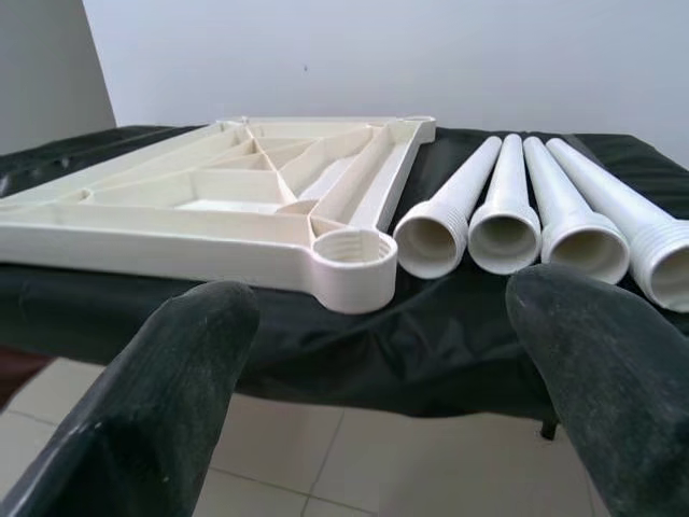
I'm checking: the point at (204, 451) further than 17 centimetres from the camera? nope
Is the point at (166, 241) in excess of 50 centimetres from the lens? nope
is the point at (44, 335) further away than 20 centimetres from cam yep
